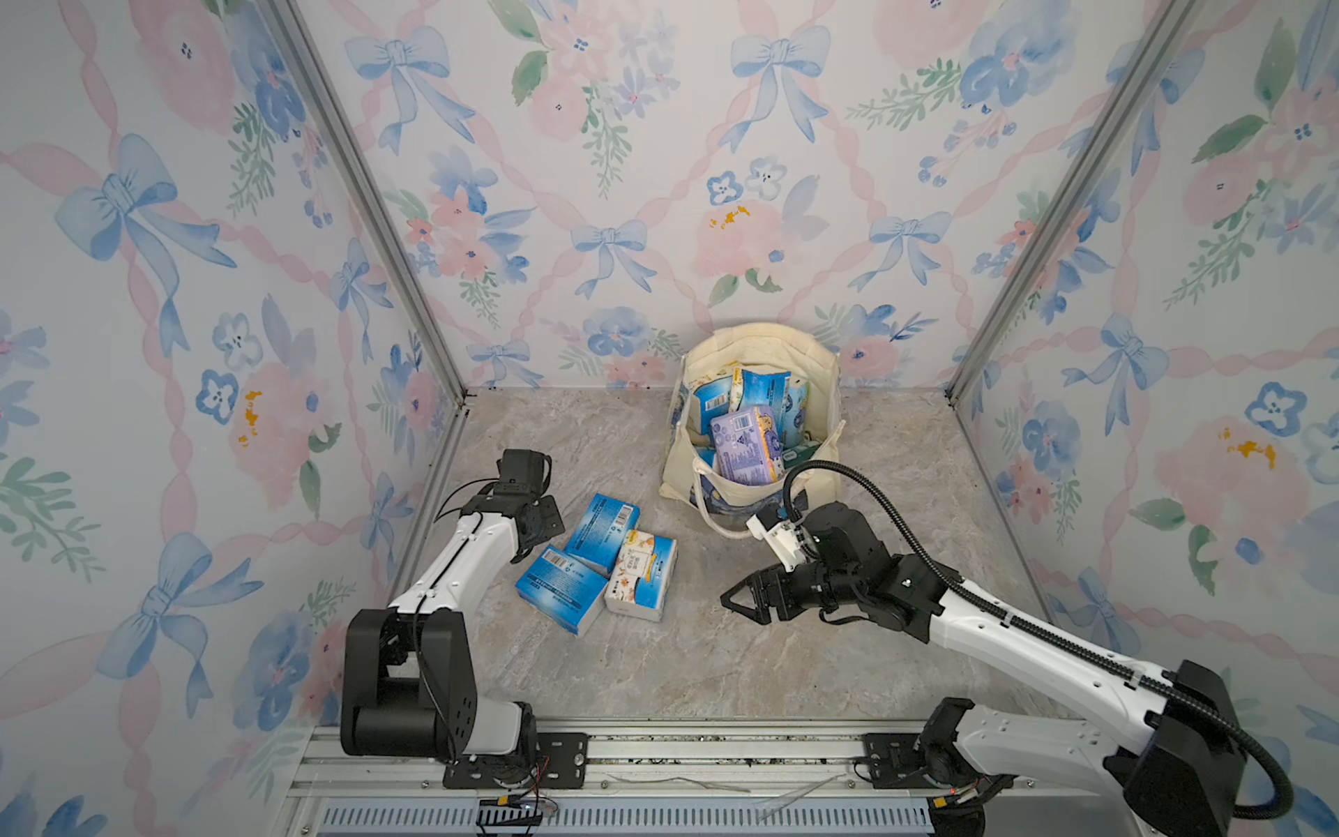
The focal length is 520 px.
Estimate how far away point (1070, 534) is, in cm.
92.2
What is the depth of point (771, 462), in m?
0.833
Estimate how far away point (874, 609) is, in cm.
57.1
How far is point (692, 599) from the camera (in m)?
0.919
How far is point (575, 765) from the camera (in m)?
0.752
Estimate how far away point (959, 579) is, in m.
0.553
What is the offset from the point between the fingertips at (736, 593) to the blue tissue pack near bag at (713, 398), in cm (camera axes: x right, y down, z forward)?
-1.9, -29.9, 18.8
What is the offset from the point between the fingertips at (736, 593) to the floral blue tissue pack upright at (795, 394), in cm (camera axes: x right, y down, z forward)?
13.1, -30.8, 20.0
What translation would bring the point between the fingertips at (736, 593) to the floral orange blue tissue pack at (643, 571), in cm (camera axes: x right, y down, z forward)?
-14.2, -0.3, 12.3
